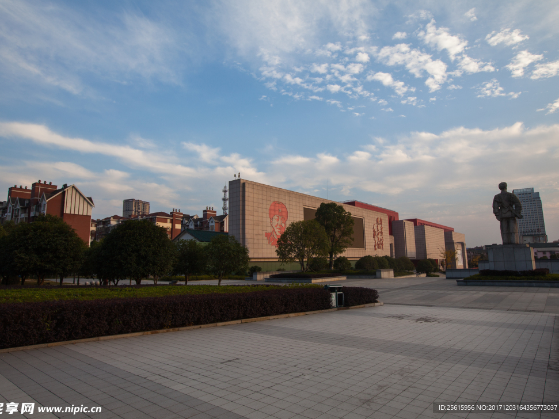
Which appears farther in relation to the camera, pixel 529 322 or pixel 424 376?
pixel 529 322

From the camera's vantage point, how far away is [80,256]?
23493 mm

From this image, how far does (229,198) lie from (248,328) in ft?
113

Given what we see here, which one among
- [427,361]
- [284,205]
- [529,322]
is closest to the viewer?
[427,361]

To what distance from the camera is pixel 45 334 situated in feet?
22.3

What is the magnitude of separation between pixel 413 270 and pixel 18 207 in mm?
71961

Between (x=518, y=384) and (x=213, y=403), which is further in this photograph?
(x=518, y=384)

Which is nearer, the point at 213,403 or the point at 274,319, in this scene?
the point at 213,403

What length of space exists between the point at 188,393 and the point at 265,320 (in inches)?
257

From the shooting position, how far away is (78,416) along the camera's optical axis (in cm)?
377

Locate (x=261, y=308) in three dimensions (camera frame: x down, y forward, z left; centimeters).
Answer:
(325, 1093, 61)

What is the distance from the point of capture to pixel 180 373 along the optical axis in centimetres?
538

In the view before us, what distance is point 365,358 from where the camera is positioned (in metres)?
6.44

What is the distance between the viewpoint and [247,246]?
41.3m

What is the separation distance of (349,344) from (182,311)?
450 cm

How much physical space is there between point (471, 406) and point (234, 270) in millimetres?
20263

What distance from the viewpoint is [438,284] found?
27.5m

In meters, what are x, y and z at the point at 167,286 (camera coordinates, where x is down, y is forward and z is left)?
(3.38, 14.54, 4.93)

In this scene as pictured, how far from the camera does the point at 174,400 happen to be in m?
4.27

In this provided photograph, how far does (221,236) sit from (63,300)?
16230 millimetres

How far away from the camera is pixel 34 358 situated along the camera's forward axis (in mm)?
6026

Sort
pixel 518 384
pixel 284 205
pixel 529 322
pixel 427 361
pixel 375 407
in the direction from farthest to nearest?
pixel 284 205
pixel 529 322
pixel 427 361
pixel 518 384
pixel 375 407

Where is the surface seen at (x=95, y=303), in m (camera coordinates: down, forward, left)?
(2.22, 7.84, 4.37)
